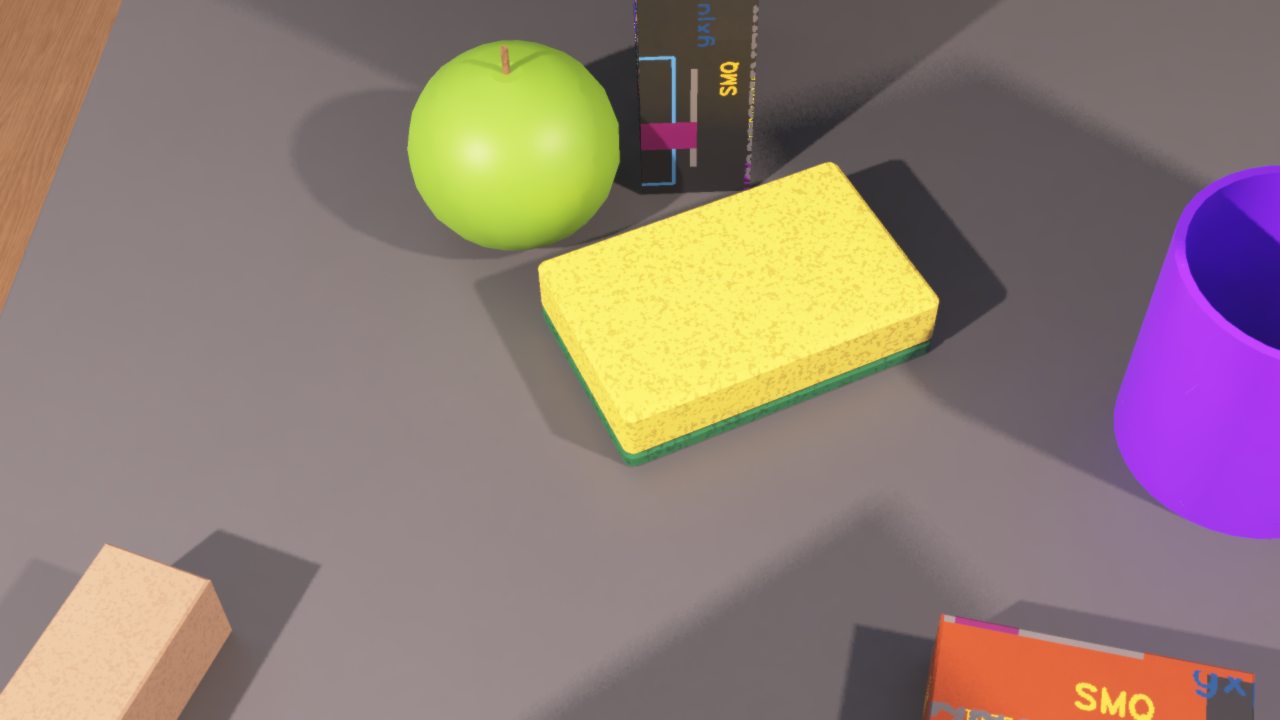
> Depth to the sponge at x=735, y=311, please. (Unit: centimetres) Number only.
52.0
> farther from camera: the spot at pixel x=790, y=195 or the spot at pixel x=178, y=700?
spot at pixel x=790, y=195
> What's the camera's distance to the spot at pixel x=830, y=571 in centimetres? Number only.
49.1
> What's the camera depth reading for the spot at pixel x=366, y=363 in centimetres? Number only.
54.4
> I'd like to know which is nearer the camera: the spot at pixel x=598, y=376 or the spot at pixel x=771, y=42.
spot at pixel x=598, y=376
> Depth reading at the spot at pixel x=990, y=182 in centimetres? Number only.
59.0
> Compute the norm of the vector from the spot at pixel x=771, y=42 to the sponge at x=735, y=311. (Unit: centimetres) Number only.
16.2
